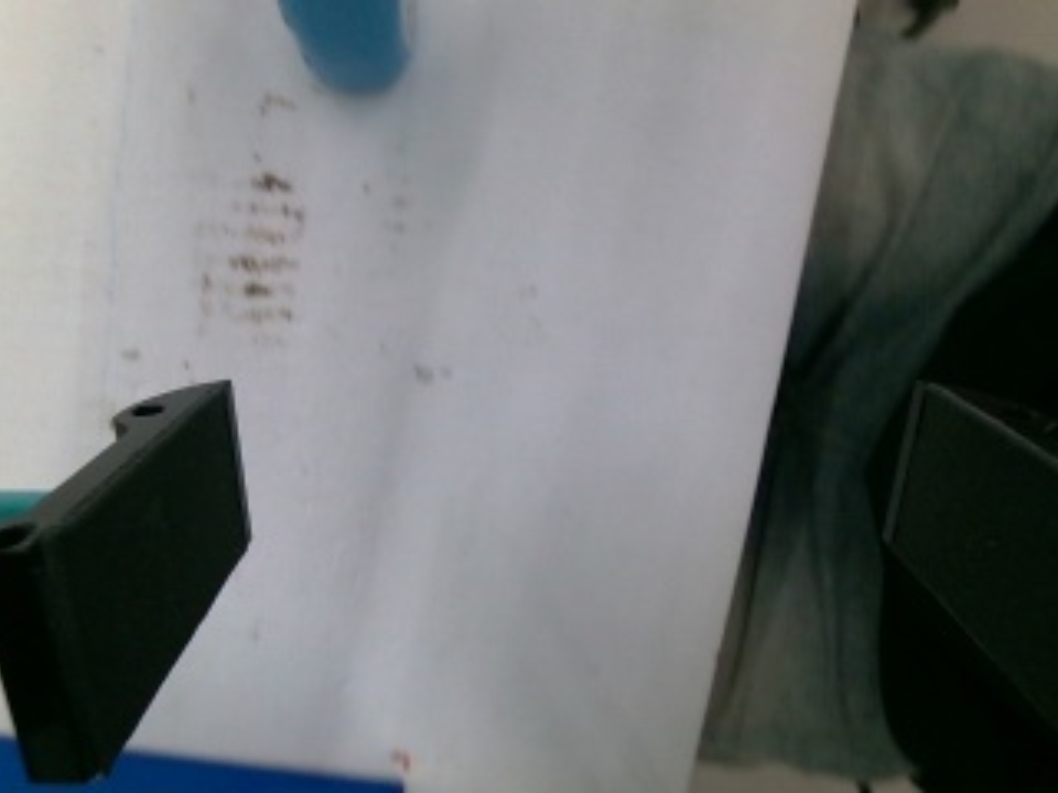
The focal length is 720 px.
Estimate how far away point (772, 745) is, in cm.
43.4
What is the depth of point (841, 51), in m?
0.32
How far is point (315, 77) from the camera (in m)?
0.30
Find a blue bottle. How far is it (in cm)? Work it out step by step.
Location: (355, 41)
Opposite edges: (302, 46), (408, 46)
Size in the image = 408 - 302 = 106 px
Real size: about 3.9 cm
Distance = focal length * real size / size in the image = 720 * 3.9 / 106 = 26.5 cm
